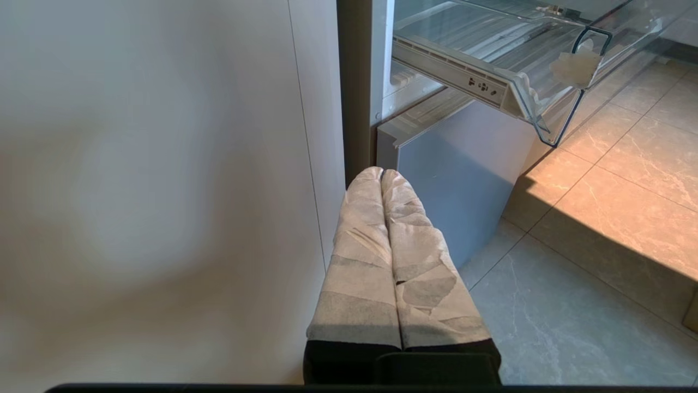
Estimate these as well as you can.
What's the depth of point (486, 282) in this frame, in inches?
48.4 in.
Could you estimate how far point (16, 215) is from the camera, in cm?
30.5 cm.
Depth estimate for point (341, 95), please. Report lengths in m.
0.541 m.
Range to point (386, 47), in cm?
48.7 cm.
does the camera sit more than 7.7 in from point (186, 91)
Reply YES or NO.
YES.
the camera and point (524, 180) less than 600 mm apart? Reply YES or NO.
NO.
